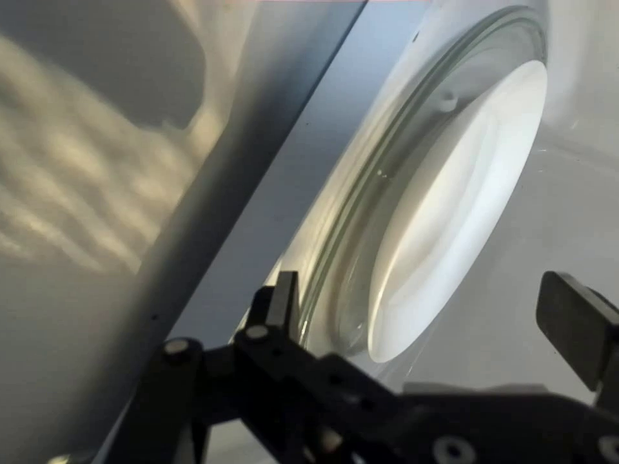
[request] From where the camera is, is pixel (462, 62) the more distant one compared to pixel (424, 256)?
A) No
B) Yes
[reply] A) No
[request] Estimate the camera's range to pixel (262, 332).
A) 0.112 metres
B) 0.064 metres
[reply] A) 0.112 metres
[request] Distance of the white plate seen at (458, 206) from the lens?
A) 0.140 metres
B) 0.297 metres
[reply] B) 0.297 metres
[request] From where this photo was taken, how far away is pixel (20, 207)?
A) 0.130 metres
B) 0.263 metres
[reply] A) 0.130 metres
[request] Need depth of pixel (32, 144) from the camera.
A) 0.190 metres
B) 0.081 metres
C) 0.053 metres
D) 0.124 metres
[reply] D) 0.124 metres
